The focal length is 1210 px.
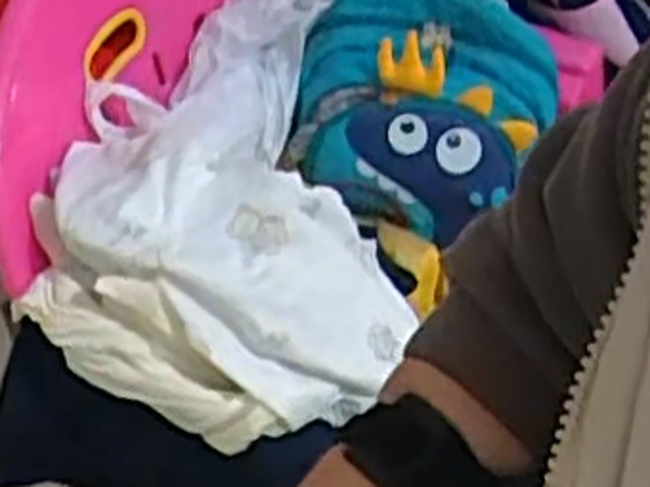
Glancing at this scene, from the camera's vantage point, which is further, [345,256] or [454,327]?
[345,256]

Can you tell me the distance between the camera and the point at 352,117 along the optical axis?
3.552 feet

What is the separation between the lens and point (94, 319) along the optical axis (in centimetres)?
93.7

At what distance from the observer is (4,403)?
3.389ft

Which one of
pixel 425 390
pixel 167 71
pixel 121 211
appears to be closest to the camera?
pixel 425 390

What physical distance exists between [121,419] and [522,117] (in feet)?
1.459

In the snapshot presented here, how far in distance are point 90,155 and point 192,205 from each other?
0.387 feet

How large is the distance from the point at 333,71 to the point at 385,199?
5.09 inches

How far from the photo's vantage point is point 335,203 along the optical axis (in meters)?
0.988

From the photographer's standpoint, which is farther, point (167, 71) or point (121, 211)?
point (167, 71)

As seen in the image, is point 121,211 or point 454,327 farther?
point 121,211

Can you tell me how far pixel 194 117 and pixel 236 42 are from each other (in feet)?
0.400

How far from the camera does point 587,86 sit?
125.1 centimetres

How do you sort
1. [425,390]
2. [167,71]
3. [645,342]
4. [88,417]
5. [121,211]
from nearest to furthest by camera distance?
[645,342] < [425,390] < [121,211] < [88,417] < [167,71]

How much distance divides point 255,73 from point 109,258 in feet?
0.983

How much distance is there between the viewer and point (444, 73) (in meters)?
1.084

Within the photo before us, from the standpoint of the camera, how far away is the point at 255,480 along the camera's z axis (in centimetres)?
105.9

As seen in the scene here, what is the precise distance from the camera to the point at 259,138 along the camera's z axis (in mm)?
1098

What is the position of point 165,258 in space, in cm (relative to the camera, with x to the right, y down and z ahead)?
(-12.1, 1.2, 91.8)

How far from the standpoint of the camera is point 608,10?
1255mm

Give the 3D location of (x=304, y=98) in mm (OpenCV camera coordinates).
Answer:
(-19, -136, 1130)

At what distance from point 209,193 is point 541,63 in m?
0.334

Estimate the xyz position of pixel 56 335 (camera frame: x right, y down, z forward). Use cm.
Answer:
(-20.8, 7.1, 94.4)
